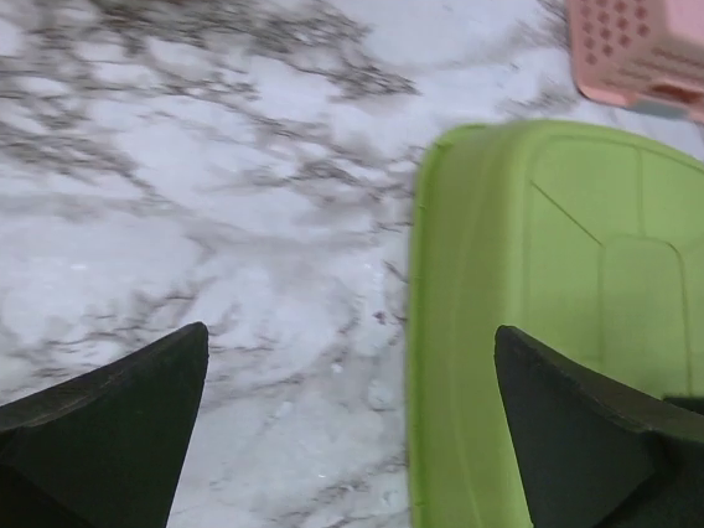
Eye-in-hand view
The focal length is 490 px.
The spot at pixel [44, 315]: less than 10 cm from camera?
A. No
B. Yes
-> A.
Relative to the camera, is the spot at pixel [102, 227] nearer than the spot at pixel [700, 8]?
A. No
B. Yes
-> B.
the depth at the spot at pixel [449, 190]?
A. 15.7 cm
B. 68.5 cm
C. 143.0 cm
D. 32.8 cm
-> D.
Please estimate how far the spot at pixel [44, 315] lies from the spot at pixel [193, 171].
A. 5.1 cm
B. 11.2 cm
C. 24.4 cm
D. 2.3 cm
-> B.
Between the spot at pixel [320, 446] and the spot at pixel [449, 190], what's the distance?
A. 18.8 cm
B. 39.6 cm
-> A.
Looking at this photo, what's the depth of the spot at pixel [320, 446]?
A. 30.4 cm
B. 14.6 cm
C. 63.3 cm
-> A.
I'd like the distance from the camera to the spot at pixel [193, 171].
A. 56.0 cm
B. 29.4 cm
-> B.
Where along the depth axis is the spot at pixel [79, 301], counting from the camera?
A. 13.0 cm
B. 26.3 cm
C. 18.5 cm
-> B.
